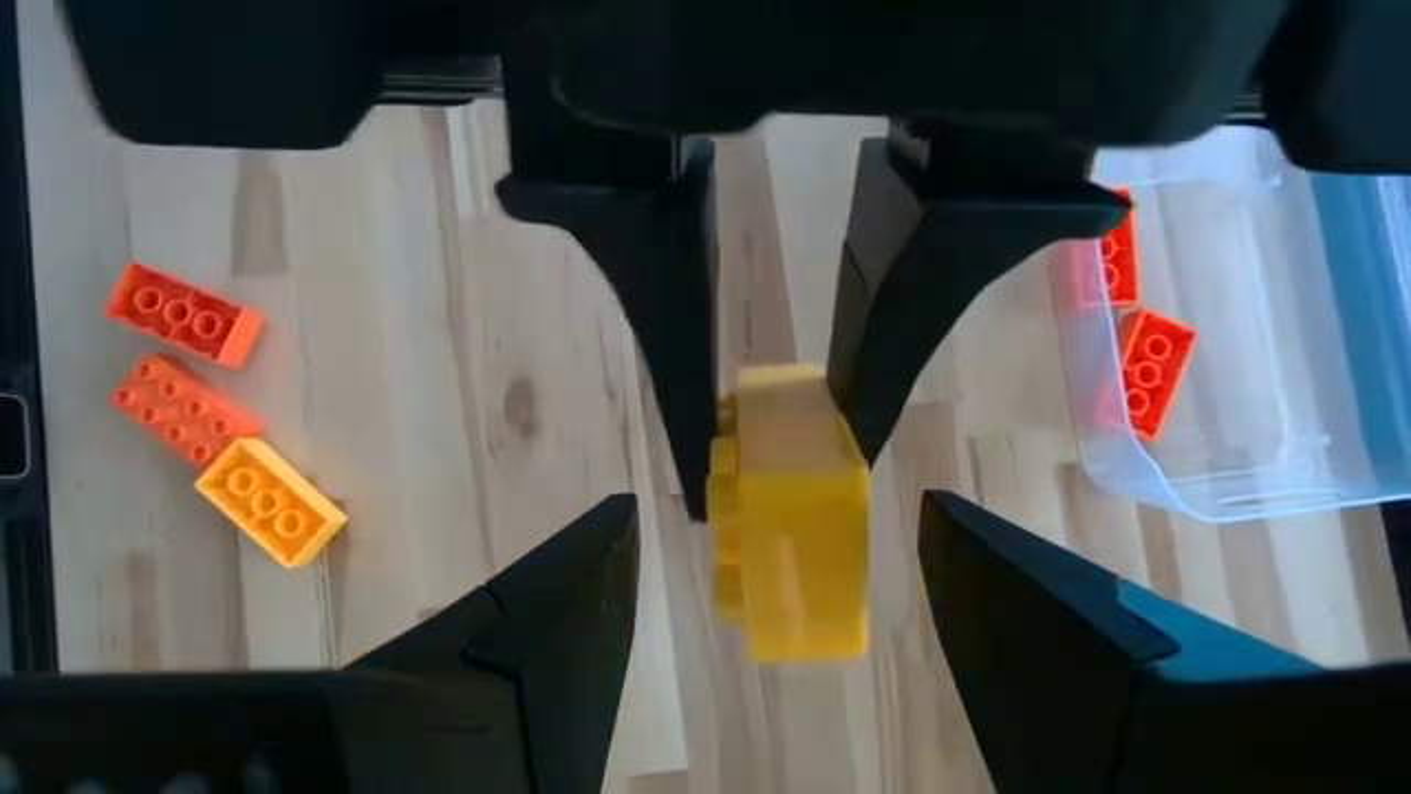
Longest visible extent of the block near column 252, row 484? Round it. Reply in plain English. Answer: Measured end to end, the block near column 252, row 484 is approximately 0.07m.
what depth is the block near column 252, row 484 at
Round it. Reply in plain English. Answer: Relative to the camera, the block near column 252, row 484 sits at a depth of 0.36m.
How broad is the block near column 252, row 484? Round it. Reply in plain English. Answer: The real-world width of the block near column 252, row 484 is close to 0.04m.
